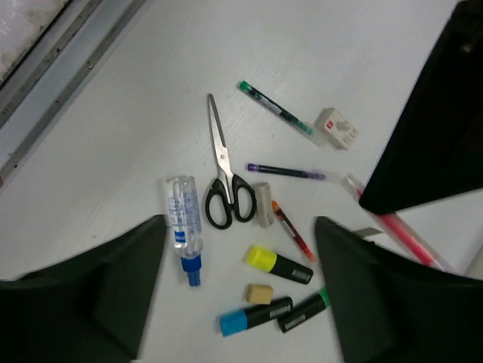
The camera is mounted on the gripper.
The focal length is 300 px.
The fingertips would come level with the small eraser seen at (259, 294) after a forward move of six centimetres.
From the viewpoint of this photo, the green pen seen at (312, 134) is thirty-nine centimetres away.
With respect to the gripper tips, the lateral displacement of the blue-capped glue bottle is six centimetres left.
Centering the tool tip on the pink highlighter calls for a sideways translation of seven centimetres right.
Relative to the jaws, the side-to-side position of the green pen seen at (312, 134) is nine centimetres right.
